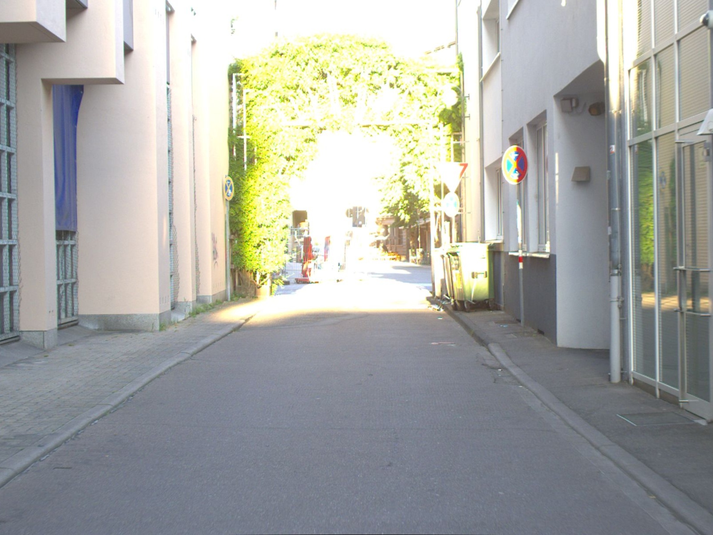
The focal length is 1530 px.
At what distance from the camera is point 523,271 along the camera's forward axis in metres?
27.3

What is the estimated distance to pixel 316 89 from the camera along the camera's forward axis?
40518 millimetres

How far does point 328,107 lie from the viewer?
40.7 m

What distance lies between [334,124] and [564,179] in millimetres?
20101

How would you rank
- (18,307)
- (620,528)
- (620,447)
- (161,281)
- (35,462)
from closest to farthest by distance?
(620,528)
(35,462)
(620,447)
(18,307)
(161,281)

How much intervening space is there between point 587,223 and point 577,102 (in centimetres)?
162

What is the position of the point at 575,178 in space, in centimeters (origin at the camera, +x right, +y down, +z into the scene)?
(292, -118, 2040)

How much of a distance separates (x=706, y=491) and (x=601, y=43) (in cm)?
875

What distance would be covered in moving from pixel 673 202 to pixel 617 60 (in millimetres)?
2329

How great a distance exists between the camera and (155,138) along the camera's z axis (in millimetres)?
24828

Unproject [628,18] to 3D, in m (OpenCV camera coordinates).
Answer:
(2.73, -2.49, 15.35)

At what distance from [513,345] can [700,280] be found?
29.0 feet

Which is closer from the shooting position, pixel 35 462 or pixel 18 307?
pixel 35 462

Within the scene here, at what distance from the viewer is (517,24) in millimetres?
28373

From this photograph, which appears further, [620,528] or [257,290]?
[257,290]

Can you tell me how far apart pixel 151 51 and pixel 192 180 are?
5.53 metres

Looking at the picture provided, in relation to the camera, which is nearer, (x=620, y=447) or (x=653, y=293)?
(x=620, y=447)

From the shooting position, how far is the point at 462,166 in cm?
3843

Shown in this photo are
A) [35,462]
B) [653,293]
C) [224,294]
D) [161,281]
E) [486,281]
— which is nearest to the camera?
[35,462]

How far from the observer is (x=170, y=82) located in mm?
25063

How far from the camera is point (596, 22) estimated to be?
57.8 feet

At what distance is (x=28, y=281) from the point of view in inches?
801

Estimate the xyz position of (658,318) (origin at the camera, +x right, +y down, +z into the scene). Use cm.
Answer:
(305, 51, 1546)
